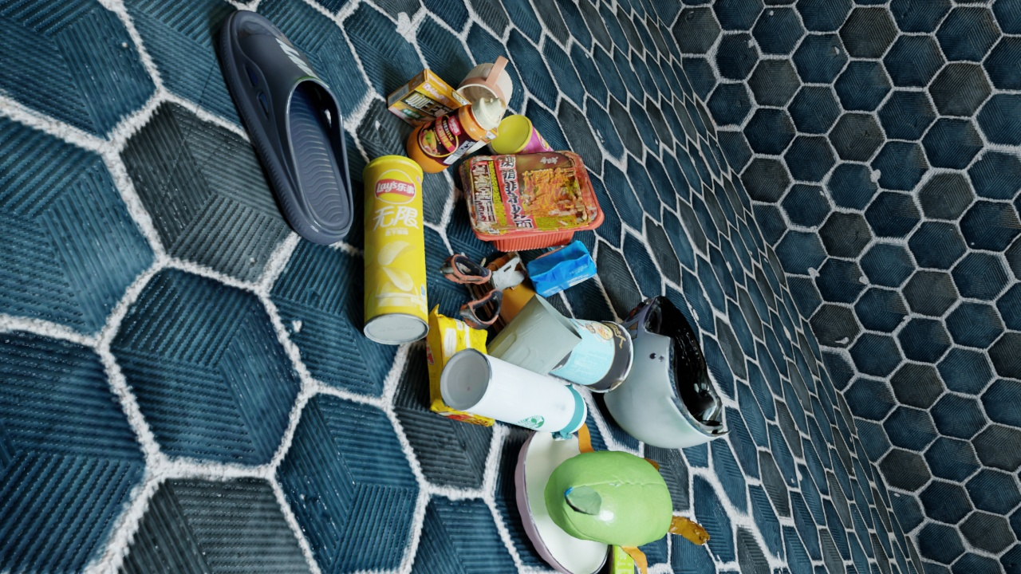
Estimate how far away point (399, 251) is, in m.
0.788
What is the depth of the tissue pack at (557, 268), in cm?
107.3
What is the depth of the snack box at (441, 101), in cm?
102.7
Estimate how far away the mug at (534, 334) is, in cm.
95.0
